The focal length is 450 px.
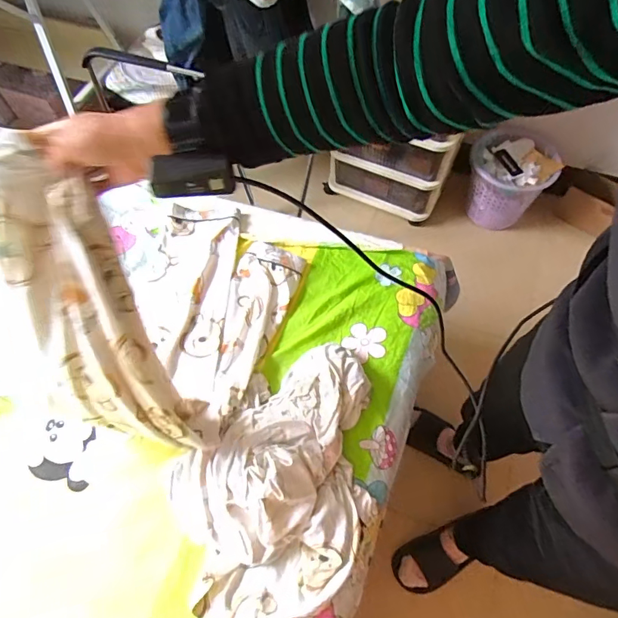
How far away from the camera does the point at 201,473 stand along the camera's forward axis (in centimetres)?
73.3

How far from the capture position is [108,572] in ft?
2.425

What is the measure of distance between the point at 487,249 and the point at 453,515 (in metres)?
0.961

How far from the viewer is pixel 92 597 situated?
2.375 feet

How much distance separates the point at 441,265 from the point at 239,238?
45.7cm

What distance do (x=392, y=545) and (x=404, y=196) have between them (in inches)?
45.41

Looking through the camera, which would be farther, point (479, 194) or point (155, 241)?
point (479, 194)

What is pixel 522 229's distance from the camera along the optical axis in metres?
1.689

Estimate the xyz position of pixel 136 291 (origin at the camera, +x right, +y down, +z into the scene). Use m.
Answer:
(-0.360, -0.037, 0.940)

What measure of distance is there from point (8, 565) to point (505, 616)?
3.913 feet

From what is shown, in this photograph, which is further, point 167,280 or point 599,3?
point 167,280

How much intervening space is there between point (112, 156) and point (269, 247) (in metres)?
0.524

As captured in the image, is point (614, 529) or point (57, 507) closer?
point (614, 529)

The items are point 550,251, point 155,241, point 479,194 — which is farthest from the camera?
point 550,251

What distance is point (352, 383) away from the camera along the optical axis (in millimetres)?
785

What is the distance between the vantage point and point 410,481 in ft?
4.485

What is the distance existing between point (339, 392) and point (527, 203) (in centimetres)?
113.4

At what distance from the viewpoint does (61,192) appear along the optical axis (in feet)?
1.472

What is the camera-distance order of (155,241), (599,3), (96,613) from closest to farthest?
(599,3) → (96,613) → (155,241)

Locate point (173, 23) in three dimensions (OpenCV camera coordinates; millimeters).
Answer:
(-326, -690, 1052)

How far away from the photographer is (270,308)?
926 mm

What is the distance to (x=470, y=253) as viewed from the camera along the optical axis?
5.628 ft

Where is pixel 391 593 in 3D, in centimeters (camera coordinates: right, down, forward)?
(22.5, 77.5, 125.7)
